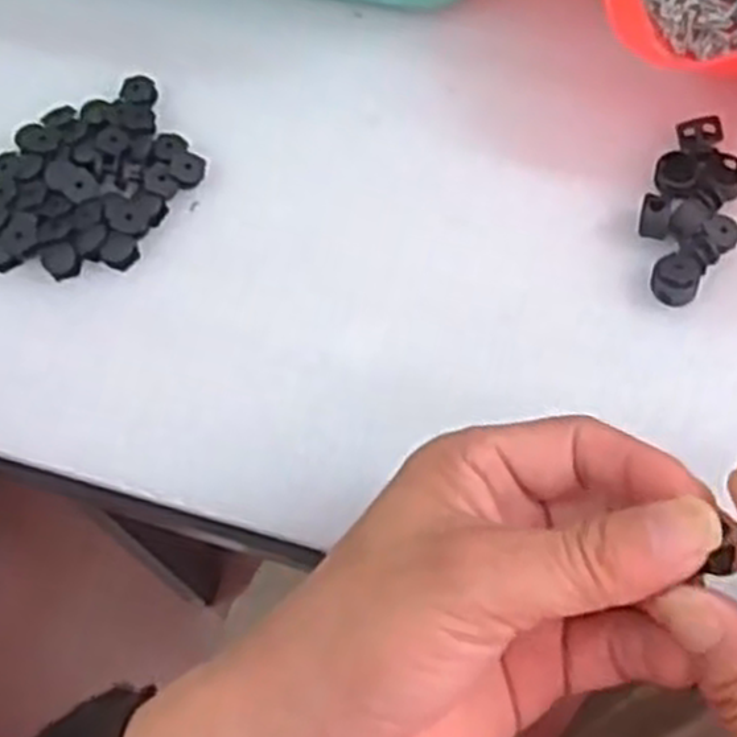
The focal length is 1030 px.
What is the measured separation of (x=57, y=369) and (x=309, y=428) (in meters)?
0.098

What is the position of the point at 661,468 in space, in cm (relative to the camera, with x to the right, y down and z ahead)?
(7.8, 2.6, 27.3)

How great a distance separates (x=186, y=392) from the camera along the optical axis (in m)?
0.380

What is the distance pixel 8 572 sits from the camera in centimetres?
115.3

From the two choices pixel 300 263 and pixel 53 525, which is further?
pixel 53 525

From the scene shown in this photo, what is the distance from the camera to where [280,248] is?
398mm

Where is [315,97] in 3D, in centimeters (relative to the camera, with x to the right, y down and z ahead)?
(-2.2, -11.6, 42.8)

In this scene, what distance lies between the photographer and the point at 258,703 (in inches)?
10.54

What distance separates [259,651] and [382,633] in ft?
0.111

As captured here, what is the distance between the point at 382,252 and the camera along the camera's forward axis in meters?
0.393

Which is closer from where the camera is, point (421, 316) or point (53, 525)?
point (421, 316)

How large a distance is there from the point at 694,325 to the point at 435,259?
0.324 ft

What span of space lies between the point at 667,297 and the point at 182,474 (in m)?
0.181

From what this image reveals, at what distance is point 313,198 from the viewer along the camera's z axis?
40.4cm

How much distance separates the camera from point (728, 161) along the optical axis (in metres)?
0.381

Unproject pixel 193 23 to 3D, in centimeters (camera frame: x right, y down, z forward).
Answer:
(-7.7, -15.5, 45.1)

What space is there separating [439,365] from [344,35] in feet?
0.551

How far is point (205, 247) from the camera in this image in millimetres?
402

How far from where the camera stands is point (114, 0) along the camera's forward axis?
462 millimetres

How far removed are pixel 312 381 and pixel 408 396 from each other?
36 millimetres
